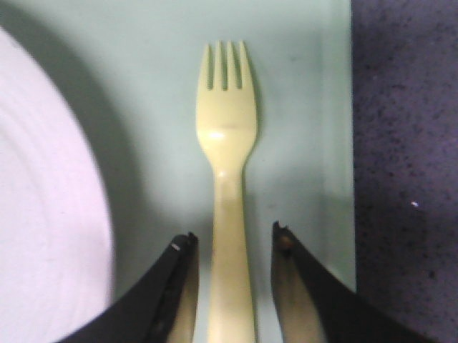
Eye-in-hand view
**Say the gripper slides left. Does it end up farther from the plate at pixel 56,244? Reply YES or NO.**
NO

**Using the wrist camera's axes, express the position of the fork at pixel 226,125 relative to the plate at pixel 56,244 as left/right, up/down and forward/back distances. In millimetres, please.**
right 75mm, up 52mm and back 7mm

